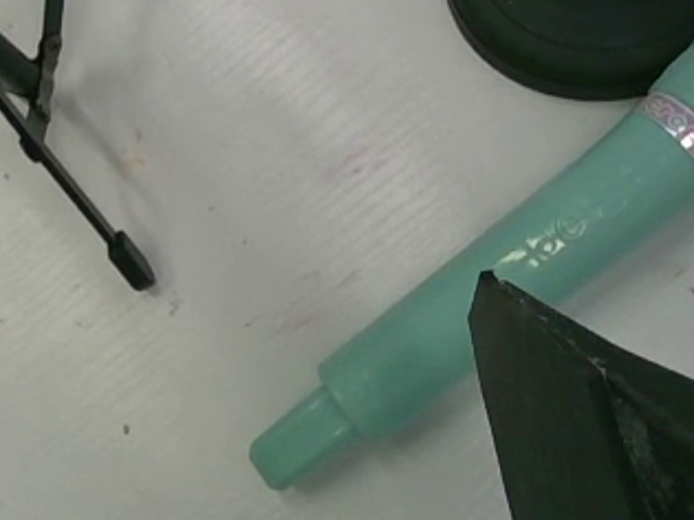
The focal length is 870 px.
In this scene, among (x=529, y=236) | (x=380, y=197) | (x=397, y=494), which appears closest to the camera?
(x=529, y=236)

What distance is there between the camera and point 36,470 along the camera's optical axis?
31.4cm

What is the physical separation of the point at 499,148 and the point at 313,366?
10.2 cm

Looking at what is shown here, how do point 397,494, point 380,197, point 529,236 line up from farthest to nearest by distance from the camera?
point 380,197, point 397,494, point 529,236

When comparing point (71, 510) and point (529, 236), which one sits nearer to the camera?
point (529, 236)

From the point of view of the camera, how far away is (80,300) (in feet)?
1.068

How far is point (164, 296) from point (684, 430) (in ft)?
0.836

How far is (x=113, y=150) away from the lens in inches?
13.26

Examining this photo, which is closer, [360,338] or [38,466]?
[360,338]

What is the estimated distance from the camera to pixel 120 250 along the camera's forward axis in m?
0.307

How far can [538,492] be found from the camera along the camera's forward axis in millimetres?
122

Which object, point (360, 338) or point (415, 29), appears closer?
point (360, 338)

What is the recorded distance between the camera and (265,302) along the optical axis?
1.034ft

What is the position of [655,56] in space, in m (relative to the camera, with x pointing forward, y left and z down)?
(0.299, -0.104, -0.069)

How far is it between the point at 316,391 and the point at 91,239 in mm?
113

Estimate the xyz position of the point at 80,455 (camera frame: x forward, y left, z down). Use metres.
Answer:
(0.313, 0.097, 0.071)

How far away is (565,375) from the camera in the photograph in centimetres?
11.0

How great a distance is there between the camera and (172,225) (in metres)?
0.326

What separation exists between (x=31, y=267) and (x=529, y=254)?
18.9 cm

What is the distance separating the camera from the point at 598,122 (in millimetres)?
311

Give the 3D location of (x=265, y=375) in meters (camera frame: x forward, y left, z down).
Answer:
(0.310, 0.029, 0.041)

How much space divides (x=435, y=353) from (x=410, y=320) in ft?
0.042

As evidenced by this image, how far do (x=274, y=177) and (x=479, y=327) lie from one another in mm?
185
